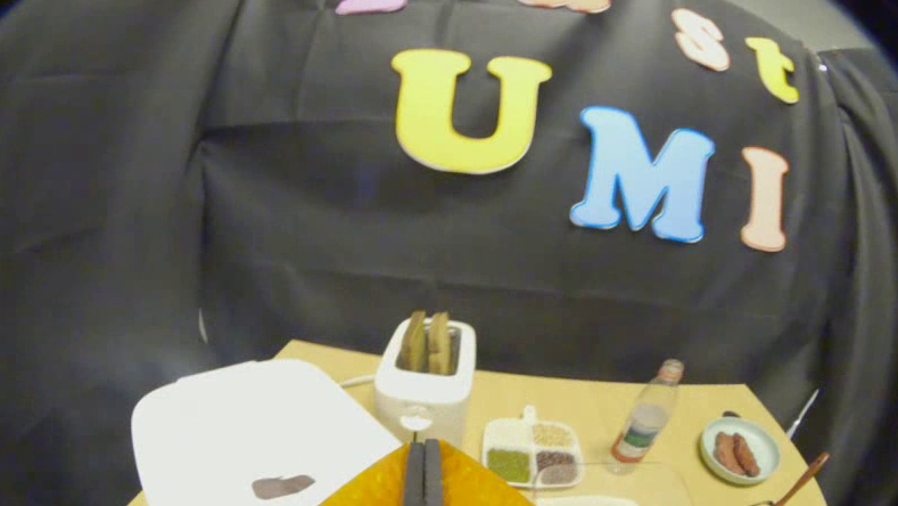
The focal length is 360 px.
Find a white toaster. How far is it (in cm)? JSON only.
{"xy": [419, 398], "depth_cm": 46.9}
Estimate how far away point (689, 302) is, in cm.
75.9
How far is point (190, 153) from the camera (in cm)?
76.4
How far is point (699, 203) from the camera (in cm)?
67.2
